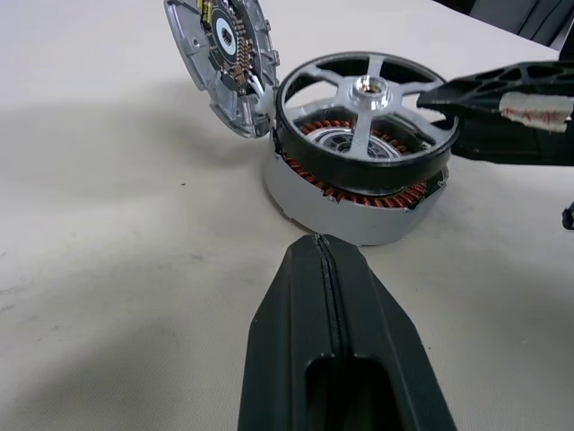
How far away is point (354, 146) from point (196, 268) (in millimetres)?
83

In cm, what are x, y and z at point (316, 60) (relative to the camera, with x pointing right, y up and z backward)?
(1.6, 8.0, -17.9)

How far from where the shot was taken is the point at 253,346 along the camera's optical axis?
0.064m

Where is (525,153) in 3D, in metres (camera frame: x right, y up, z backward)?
(0.099, 0.027, -0.144)

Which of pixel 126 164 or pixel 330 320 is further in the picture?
pixel 126 164

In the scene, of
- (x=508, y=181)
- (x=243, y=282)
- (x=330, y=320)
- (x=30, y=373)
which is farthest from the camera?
(x=508, y=181)

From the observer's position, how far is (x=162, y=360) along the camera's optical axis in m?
0.115

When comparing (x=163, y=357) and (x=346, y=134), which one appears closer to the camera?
(x=163, y=357)

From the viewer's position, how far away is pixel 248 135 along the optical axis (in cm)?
15.5

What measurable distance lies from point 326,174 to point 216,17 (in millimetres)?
82

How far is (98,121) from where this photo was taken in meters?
0.198

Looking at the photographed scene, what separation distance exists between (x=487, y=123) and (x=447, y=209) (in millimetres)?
62

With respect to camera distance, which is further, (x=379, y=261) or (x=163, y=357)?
(x=379, y=261)

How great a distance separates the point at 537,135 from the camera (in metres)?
0.137

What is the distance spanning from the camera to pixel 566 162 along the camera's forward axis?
5.46 inches

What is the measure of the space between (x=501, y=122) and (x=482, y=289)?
0.074 metres

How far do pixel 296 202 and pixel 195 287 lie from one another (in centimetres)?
5.7

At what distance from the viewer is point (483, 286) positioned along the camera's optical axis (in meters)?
0.162

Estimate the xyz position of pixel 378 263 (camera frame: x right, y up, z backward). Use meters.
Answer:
(0.043, -0.021, -0.161)

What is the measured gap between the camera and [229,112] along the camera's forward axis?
140 mm

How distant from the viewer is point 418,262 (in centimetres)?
16.5

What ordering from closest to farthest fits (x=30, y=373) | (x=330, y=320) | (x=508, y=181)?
(x=330, y=320), (x=30, y=373), (x=508, y=181)

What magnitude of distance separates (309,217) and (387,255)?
1.62 inches
